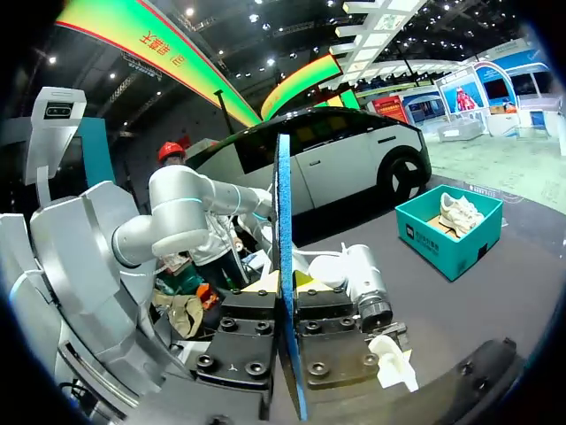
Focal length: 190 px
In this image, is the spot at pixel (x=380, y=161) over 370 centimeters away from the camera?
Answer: No.
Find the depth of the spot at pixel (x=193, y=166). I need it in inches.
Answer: 111.1 inches.
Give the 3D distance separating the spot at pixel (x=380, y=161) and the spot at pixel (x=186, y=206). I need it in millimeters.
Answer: 2772 millimeters.
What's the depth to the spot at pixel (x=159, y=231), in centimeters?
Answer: 32.2 centimeters.
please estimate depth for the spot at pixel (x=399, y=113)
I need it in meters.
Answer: 5.511 meters.
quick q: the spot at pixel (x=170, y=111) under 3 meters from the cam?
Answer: No.
